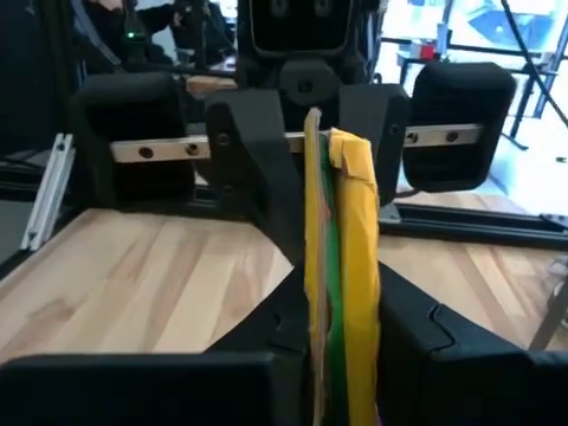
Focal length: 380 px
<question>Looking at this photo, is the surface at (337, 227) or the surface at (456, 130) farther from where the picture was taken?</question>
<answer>the surface at (456, 130)</answer>
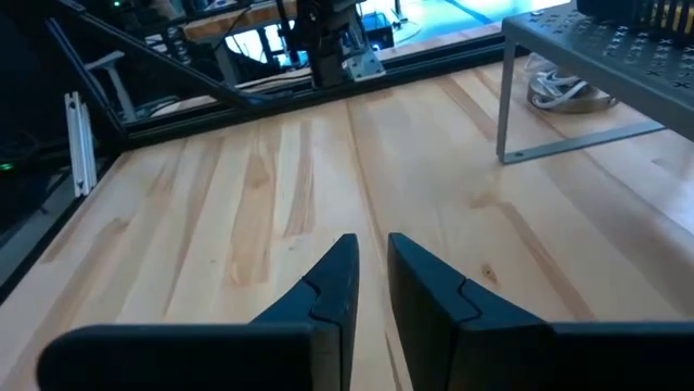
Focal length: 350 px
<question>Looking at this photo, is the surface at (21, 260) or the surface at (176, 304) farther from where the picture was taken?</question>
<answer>the surface at (21, 260)</answer>
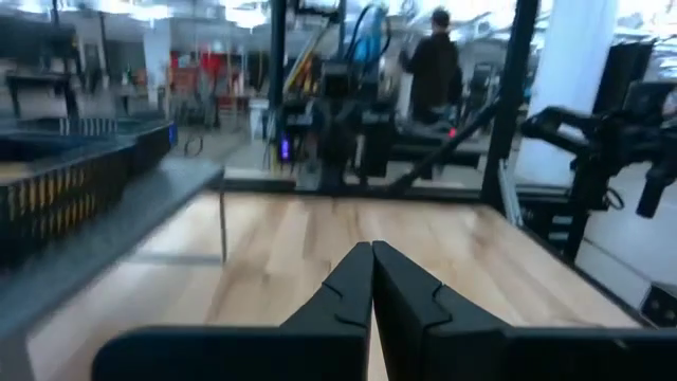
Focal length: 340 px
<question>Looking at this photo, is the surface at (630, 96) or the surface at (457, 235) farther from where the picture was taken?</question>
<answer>the surface at (630, 96)</answer>
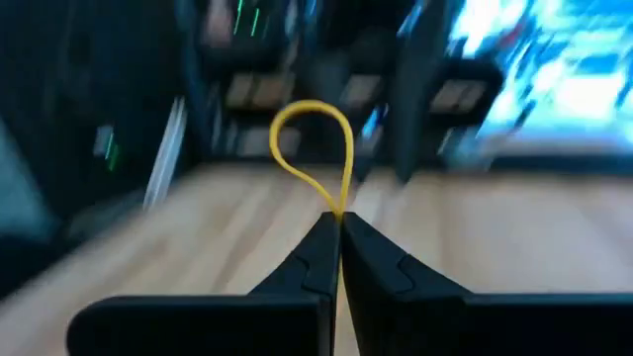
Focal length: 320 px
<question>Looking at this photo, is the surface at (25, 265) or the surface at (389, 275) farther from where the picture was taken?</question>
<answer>the surface at (25, 265)</answer>
